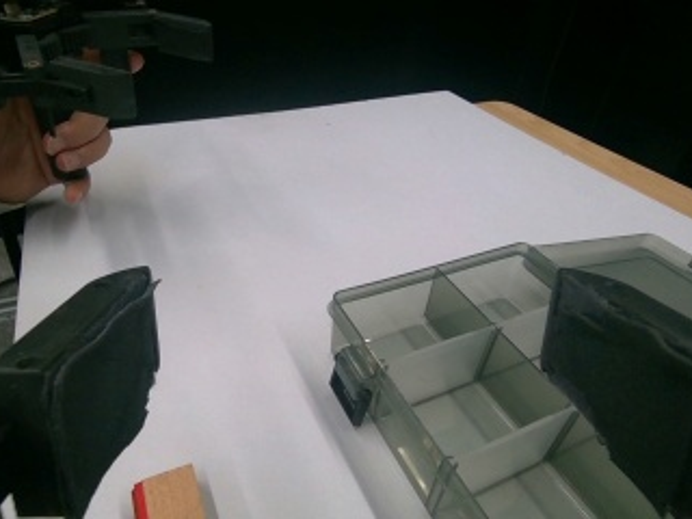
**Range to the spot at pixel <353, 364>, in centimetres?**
21.2 cm.

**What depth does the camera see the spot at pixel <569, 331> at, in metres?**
Maybe 0.090 m.

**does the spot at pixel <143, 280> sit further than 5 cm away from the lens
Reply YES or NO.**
YES

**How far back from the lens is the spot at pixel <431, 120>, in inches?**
The spot at pixel <431, 120> sits about 21.5 in away.

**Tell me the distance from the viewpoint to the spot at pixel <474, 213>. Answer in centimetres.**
39.4 cm or so.

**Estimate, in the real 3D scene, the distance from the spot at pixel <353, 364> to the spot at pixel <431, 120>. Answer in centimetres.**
About 40.5 cm, straight-line.

